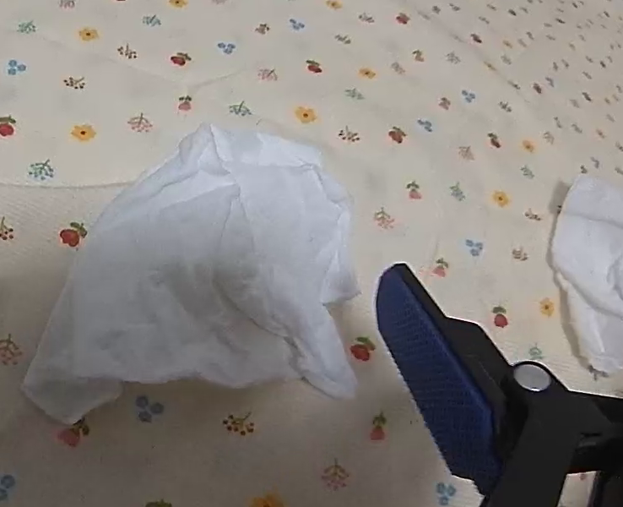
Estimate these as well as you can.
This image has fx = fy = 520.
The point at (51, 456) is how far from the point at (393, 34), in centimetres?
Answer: roughly 22.9 cm
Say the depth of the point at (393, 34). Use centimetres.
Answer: roughly 23.9 cm
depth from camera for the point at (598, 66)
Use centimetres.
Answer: roughly 32.6 cm
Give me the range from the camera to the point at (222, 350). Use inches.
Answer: roughly 4.9 in
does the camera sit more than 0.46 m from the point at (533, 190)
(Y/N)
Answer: N
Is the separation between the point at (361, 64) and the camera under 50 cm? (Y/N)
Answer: Y
